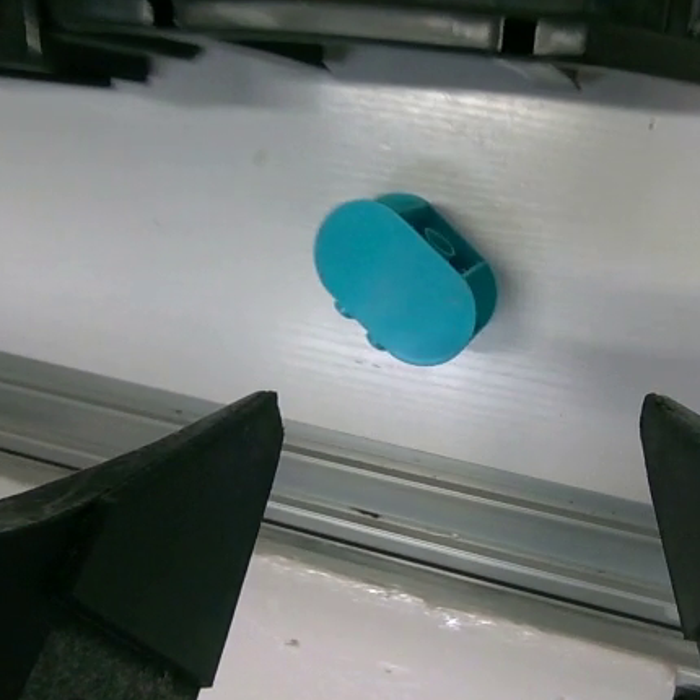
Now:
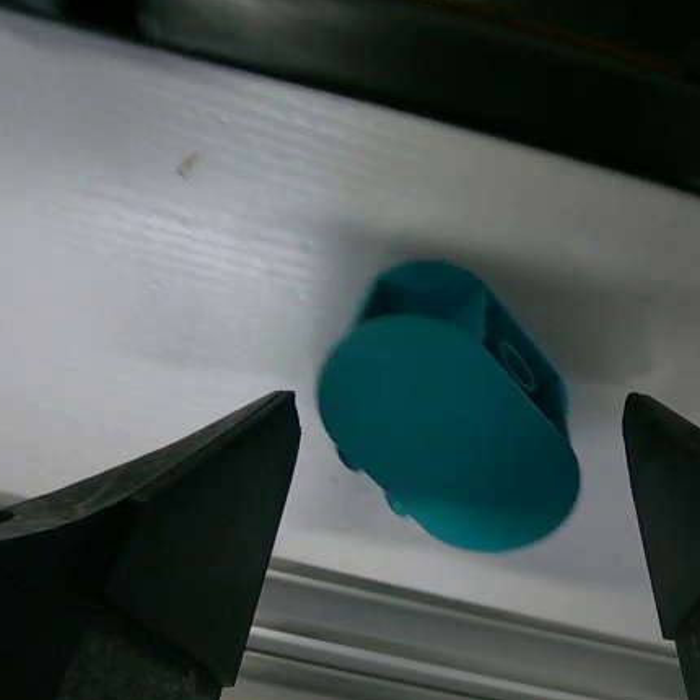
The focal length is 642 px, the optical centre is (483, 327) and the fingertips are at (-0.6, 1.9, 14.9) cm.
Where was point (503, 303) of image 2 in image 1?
[442, 214]
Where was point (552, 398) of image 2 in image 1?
[470, 265]
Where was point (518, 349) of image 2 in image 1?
[446, 236]
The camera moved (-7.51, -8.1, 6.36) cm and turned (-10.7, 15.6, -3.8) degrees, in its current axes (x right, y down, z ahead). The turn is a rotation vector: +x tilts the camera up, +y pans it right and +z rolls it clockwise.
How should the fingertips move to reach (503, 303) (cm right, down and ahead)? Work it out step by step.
Match in image 1: (442, 214)
Lens distortion: small
Corrected for the turn = (442, 214) rotated by (10.7, -15.6, 3.8) degrees = (264, 64)
Shift in x = 264 − 503 = -239 px
Pixels from centre = 264 − 483 = -219 px
Depth = (focal length × move right − pixels from centre × move ahead) ÷ shift = (642 × (-7.51) − (-219) × 6.36) ÷ (-239) = (-4821.42 − (-1392.84)) ÷ (-239) = -3428.58 ÷ (-239) = 14.3 cm
Right of the camera = (x − centre x) × depth ÷ focal length = (503 − 483) × 14.3 ÷ 642 = 0.4 cm
Down from the camera = (y − centre y) × depth ÷ focal length = (303 − 327) × 14.3 ÷ 642 = -0.5 cm
From the fingertips = (right, down, depth) − fingertips = (0.4, -0.5, 14.3) − (-0.6, 1.9, 14.9) = (1.0, -2.4, -0.6) cm
Would closing now pinch that exact spot? no
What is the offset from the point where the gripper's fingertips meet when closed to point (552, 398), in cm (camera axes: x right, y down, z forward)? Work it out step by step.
Match in image 1: (470, 265)
Lens distortion: small
Corrected for the turn = (470, 265) rotated by (10.7, -15.6, 3.8) degrees = (294, 127)
Shift in y = 127 − 398 = -271 px
Pixels from centre = 127 − 327 = -200 px
Depth = (focal length × move down − pixels from centre × move ahead) ÷ shift = (642 × (-8.1) − (-200) × 6.36) ÷ (-271) = (-5200.2 − (-1272)) ÷ (-271) = -3928.2 ÷ (-271) = 14.5 cm
Right of the camera = (x − centre x) × depth ÷ focal length = (552 − 483) × 14.5 ÷ 642 = 1.6 cm
Down from the camera = (y − centre y) × depth ÷ focal length = (398 − 327) × 14.5 ÷ 642 = 1.6 cm
From the fingertips = (right, down, depth) − fingertips = (1.6, 1.6, 14.5) − (-0.6, 1.9, 14.9) = (2.2, -0.3, -0.4) cm
Would closing now pinch that exact spot? maybe
